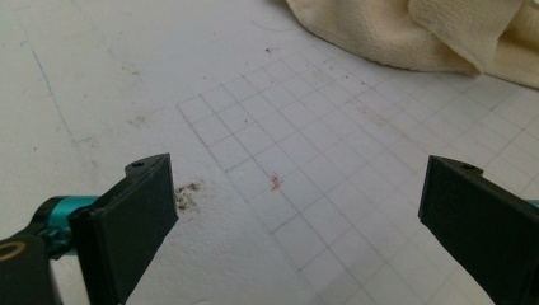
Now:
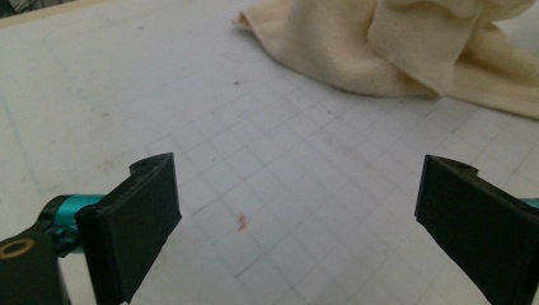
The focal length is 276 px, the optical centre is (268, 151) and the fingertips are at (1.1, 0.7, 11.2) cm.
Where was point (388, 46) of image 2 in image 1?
[430, 15]
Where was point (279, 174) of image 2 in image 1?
[312, 139]
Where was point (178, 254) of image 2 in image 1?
[211, 210]
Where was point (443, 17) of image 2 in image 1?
out of view
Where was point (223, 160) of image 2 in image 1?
[255, 123]
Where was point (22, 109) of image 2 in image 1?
[54, 64]
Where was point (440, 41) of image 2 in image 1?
[487, 12]
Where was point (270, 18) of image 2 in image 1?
out of view
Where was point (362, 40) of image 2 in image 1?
[402, 10]
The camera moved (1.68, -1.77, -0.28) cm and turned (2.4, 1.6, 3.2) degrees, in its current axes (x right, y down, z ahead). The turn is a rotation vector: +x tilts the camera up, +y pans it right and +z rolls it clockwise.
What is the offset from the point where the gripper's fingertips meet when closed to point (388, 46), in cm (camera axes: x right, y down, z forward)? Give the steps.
Same point in image 1: (430, 15)
Lens distortion: small
Without the rotation = (430, 15) rotated by (-2.4, -1.6, -3.2) degrees = (410, 23)
Shift in y = 23 − 46 = -23 px
Pixels from centre = 23 − 151 = -128 px
Depth = (focal length × move down − pixels from centre × move ahead) / shift = (276 × (-1.77) − (-128) × (-0.28)) / (-23) = (-488.52 − 35.84) / (-23) = -524.36 / (-23) = 22.8 cm
Right of the camera ≈ 10.0 cm
Down from the camera ≈ -8.8 cm
From the fingertips = (right, down, depth) − fingertips = (10.0, -8.8, 22.8) − (1.1, 0.7, 11.2) = (8.9, -9.5, 11.6) cm
Would the fingertips close on that exact spot? no
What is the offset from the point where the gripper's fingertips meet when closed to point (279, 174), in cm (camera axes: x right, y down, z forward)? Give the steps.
Same point in image 1: (312, 139)
Lens distortion: small
Without the rotation = (312, 139) rotated by (-2.4, -1.6, -3.2) degrees = (304, 148)
Shift in y = 148 − 174 = -26 px
Pixels from centre = 148 − 151 = -3 px
Depth = (focal length × move down − pixels from centre × move ahead) / shift = (276 × (-1.77) − (-3) × (-0.28)) / (-26) = (-488.52 − 0.84) / (-26) = -489.36 / (-26) = 18.8 cm
Right of the camera = (x − centre x) × depth / focal length = (279 − 268) × 18.8 / 276 = 0.7 cm
Down from the camera = (y − centre y) × depth / focal length = (174 − 151) × 18.8 / 276 = 1.6 cm
From the fingertips = (right, down, depth) − fingertips = (0.7, 1.6, 18.8) − (1.1, 0.7, 11.2) = (-0.4, 0.9, 7.6) cm
Would the fingertips close on that exact spot? no
